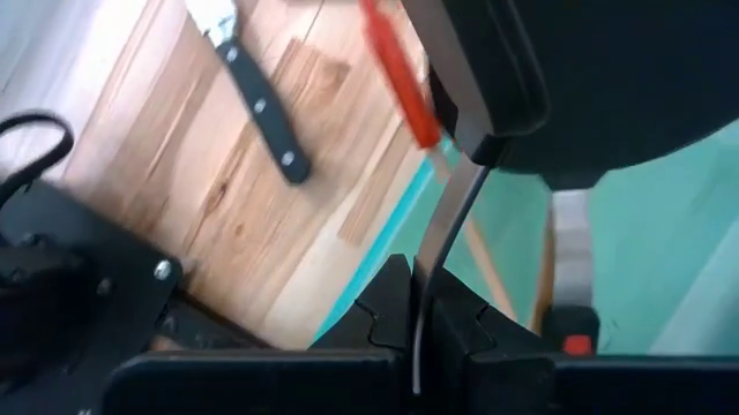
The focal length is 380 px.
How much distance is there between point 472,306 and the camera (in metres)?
0.073

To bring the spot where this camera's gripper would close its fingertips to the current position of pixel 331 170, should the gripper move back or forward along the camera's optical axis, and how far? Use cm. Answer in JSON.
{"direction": "forward", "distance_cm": 13.0}

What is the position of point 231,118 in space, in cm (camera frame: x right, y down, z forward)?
(-9.1, -6.0, 24.1)

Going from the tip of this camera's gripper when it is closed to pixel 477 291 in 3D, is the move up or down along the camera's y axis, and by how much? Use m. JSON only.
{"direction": "down", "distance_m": 0.032}

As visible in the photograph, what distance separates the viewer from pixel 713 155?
22.8cm

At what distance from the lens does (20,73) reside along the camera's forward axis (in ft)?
0.804

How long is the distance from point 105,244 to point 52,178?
0.212ft

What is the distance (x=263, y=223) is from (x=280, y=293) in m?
0.047

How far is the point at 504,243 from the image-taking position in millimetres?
237

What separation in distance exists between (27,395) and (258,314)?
5.82 inches

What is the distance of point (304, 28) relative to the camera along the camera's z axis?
0.781 feet

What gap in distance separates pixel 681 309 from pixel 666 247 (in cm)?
4.0

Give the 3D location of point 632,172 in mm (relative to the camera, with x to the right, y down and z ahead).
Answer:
(161, -24, 230)

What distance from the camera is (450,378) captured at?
0.214ft

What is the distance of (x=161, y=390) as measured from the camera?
3.5 centimetres

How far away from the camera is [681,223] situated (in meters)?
0.232

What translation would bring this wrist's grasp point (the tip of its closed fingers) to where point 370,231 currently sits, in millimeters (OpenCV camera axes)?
(-11, -6, 131)

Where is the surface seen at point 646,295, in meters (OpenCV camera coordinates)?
(0.174, 0.054, 0.235)

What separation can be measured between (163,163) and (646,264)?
1.041 feet

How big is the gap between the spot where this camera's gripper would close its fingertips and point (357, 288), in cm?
13.7

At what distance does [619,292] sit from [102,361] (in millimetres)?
328

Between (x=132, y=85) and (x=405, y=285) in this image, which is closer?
(x=405, y=285)

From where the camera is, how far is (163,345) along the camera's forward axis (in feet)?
0.751

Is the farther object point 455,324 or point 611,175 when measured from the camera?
point 611,175
